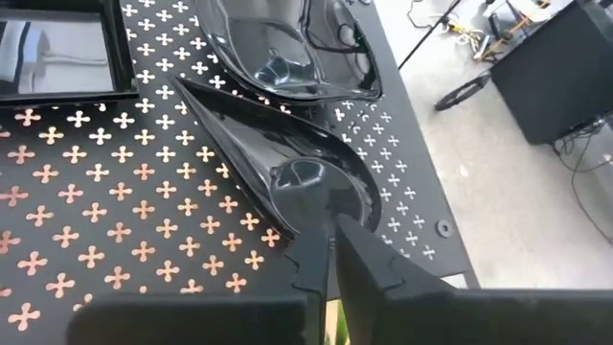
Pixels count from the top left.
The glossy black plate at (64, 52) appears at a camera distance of 131 mm.
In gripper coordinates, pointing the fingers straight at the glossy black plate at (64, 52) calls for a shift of 112 mm left and 59 mm up.
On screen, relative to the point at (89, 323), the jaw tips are higher.
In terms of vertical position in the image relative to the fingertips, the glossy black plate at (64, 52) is further up.
